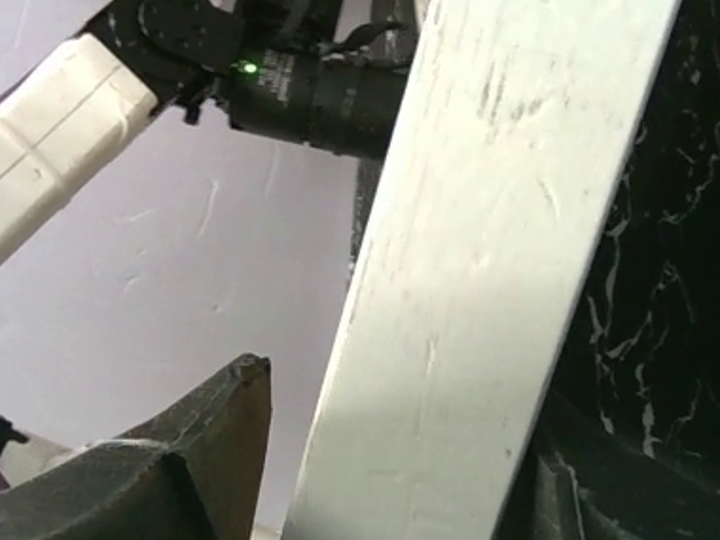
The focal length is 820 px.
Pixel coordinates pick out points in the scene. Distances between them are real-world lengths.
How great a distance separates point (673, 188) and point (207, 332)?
0.469 m

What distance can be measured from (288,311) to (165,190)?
165mm

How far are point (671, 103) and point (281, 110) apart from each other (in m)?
0.229

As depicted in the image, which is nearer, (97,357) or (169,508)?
(169,508)

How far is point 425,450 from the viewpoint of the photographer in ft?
0.343

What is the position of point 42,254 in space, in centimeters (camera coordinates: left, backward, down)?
(27.2, -72.5, -1.3)

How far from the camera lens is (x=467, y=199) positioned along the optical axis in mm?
102

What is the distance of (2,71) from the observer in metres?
0.727

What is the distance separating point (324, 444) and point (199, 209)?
2.311ft

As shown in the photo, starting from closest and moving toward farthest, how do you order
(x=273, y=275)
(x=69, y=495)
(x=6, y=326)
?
(x=69, y=495) → (x=6, y=326) → (x=273, y=275)

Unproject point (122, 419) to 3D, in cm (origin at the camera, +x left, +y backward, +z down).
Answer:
(21.0, -74.2, 13.3)

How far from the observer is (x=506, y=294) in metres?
0.102

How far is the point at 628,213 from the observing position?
1.600 feet

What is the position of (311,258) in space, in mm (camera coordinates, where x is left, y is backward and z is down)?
(47, -836, -11)

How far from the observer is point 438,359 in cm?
10.4

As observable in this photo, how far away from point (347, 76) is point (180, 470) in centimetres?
42.3

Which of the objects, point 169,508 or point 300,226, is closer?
point 169,508

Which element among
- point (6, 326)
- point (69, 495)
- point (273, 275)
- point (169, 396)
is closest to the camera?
point (69, 495)

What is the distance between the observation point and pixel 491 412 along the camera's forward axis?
10.3cm

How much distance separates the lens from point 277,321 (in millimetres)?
814

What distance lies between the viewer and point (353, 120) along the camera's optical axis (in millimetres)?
493

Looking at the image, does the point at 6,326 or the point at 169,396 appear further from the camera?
the point at 169,396

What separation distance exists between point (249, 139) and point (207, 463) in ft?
2.421
